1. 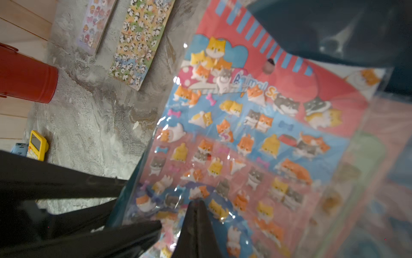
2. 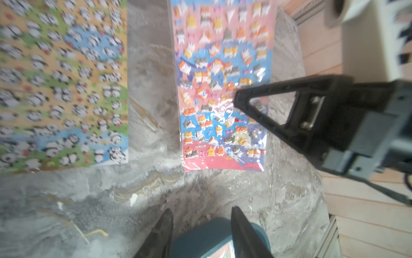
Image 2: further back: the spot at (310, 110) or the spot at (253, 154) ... the spot at (253, 154)
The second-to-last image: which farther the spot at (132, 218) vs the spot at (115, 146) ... the spot at (115, 146)
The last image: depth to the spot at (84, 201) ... 140 mm
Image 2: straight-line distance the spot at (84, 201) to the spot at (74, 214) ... 12 mm
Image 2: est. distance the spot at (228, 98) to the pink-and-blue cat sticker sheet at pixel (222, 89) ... 11 mm
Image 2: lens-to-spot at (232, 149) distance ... 161 mm
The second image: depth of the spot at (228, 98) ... 147 mm
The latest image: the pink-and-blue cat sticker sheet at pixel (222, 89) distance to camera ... 144 mm
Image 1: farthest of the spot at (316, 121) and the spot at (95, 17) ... the spot at (95, 17)
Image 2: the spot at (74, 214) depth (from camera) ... 135 mm
